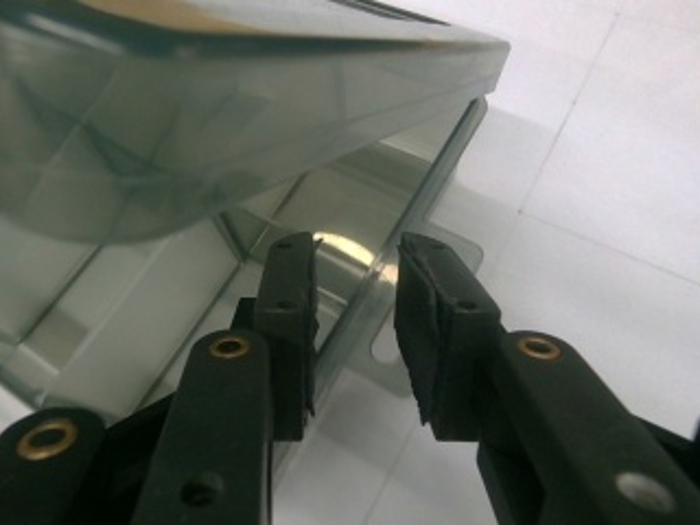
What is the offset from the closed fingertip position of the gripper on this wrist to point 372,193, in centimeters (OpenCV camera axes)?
(0.6, -3.0, 5.1)

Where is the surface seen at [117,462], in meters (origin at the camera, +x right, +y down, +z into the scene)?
(-0.030, 0.026, 0.060)

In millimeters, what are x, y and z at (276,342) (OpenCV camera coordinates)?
(-12, 12, 74)

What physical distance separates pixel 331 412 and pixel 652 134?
0.145m

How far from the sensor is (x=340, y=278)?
0.151 m

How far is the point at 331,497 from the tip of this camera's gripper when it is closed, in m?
0.058

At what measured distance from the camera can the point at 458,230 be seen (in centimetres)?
15.8

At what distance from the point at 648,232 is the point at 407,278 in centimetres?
10.5

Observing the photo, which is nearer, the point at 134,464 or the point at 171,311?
the point at 134,464

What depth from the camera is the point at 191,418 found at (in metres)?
0.054

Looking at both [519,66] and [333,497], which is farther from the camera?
[519,66]

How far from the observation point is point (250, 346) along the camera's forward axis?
0.222 ft

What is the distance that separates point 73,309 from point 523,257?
0.146m

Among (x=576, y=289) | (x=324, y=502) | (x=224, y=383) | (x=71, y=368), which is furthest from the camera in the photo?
(x=576, y=289)

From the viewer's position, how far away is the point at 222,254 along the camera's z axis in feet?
0.464

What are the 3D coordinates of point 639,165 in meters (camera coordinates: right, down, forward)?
(0.097, -0.033, 0.166)

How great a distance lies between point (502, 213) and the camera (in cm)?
16.0

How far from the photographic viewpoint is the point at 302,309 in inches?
2.92

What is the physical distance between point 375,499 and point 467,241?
3.22 inches

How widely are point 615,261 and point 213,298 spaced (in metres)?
0.126

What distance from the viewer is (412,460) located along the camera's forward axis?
129 mm

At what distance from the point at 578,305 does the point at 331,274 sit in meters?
0.075

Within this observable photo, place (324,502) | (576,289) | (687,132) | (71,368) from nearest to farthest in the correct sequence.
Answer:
1. (71,368)
2. (324,502)
3. (576,289)
4. (687,132)

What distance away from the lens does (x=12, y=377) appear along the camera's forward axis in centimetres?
13.8

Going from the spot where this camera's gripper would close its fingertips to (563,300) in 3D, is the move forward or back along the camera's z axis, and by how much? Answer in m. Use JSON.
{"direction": "forward", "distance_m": 0.034}

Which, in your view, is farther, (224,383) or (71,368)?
(71,368)

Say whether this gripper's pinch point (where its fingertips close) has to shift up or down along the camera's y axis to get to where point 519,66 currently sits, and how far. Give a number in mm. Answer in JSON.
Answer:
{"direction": "up", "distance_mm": 82}
